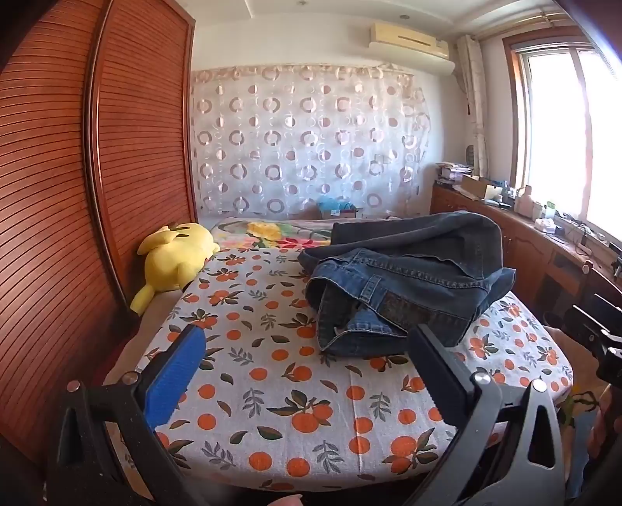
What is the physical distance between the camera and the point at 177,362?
0.264 ft

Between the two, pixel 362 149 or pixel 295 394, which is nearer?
pixel 295 394

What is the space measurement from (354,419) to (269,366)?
121 mm

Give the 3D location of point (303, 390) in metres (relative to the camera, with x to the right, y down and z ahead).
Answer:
(-0.002, 0.144, 0.243)

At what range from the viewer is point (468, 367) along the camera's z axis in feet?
0.81

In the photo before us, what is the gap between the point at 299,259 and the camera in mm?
470

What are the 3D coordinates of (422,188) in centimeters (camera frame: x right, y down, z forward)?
(118.9, -73.8, 213.5)

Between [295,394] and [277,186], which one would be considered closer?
[295,394]

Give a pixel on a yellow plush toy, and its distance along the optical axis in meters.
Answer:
(175, 261), 0.704 meters

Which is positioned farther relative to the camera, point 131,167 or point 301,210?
point 301,210

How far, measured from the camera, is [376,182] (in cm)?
212.5

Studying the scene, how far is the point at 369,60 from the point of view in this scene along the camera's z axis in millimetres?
1602

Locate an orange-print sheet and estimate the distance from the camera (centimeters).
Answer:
(272, 389), 24.3 centimeters

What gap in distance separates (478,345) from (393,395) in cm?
17.1

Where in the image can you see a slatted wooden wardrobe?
[77, 194]

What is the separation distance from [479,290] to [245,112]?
2209 mm

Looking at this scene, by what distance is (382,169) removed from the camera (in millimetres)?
2071

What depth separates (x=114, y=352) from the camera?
53.5 centimetres

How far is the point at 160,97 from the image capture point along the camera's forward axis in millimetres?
745

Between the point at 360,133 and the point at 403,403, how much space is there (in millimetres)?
2201
